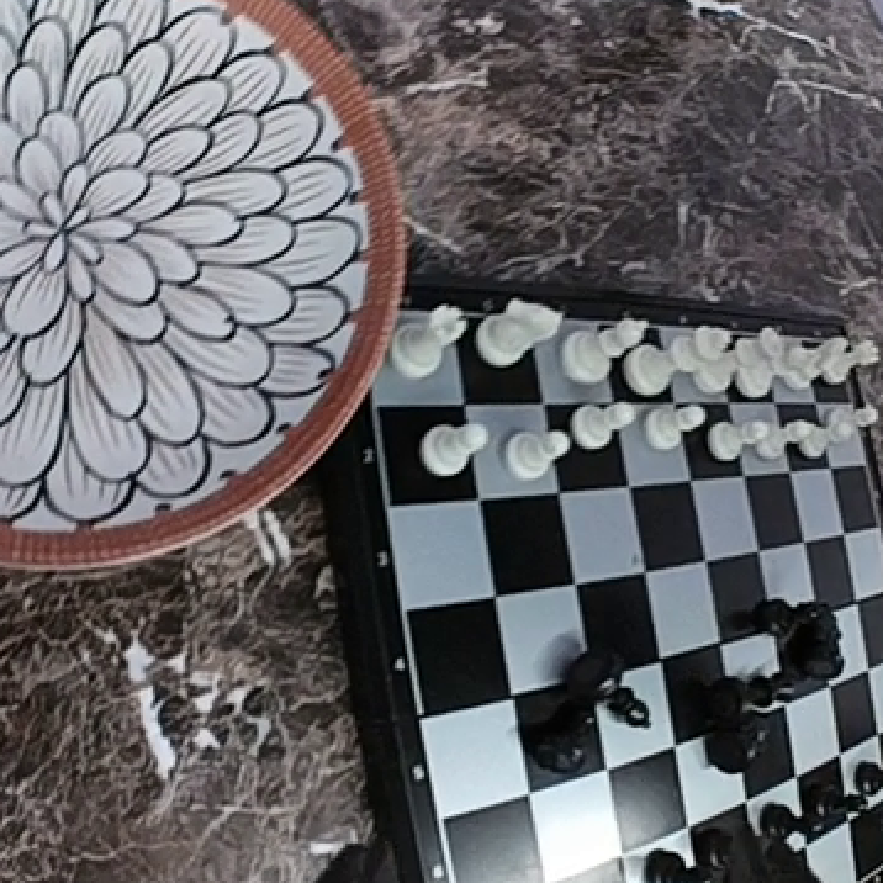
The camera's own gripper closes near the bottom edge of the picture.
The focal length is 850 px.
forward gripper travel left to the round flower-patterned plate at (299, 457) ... 0.14 m
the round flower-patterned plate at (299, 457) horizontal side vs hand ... left
